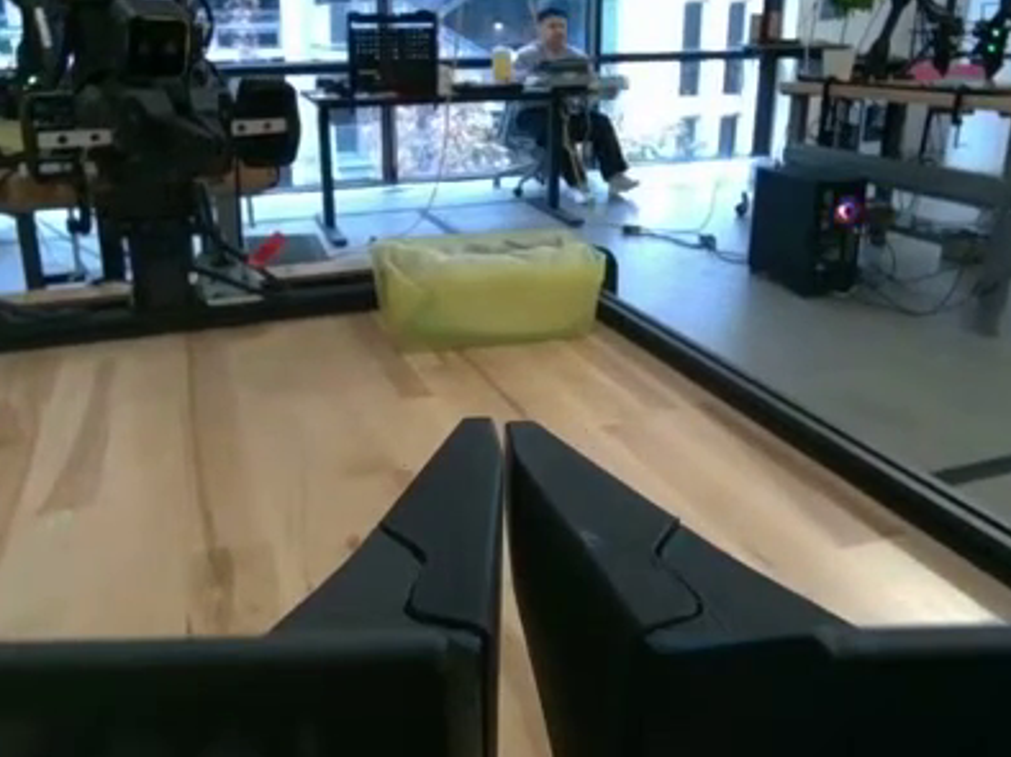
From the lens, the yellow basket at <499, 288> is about 0.673 metres away.
